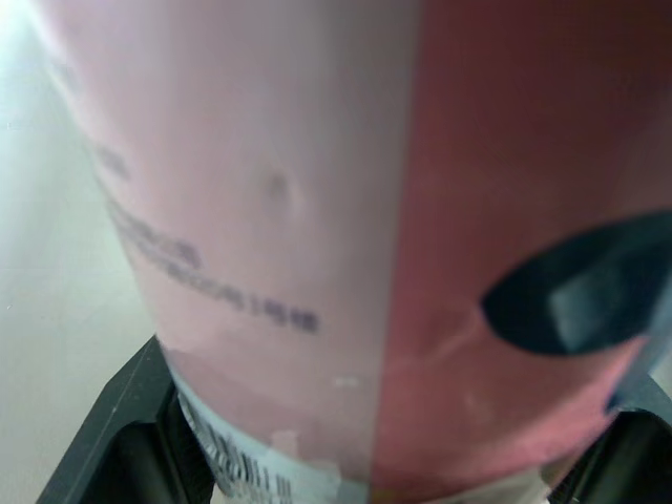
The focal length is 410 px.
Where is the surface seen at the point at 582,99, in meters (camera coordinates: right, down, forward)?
(0.024, -0.015, 0.040)

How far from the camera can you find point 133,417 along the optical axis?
6.1 cm

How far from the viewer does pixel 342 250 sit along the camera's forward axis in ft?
0.16

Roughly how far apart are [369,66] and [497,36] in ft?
0.04

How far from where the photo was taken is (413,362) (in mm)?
52

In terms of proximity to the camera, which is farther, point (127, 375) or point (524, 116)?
point (127, 375)

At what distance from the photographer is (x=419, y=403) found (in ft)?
0.17

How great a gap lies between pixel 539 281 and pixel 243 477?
0.05 meters

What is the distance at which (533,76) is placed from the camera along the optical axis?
39 mm

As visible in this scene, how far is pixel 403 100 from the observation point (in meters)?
0.04

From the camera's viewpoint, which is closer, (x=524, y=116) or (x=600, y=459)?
(x=524, y=116)

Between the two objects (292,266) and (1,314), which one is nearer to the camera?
(292,266)

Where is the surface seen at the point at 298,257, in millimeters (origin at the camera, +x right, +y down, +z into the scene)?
(-5, 1, 49)

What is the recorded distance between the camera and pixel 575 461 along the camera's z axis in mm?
65

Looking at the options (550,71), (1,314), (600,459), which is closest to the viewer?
(550,71)

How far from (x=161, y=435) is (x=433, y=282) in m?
0.05

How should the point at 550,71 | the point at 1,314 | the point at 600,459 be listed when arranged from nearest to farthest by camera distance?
the point at 550,71 < the point at 600,459 < the point at 1,314

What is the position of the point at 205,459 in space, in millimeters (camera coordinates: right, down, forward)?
(-23, 35, 70)

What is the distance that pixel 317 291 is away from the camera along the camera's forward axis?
0.165 feet

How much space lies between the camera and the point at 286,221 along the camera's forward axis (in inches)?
1.85

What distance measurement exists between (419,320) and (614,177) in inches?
1.05
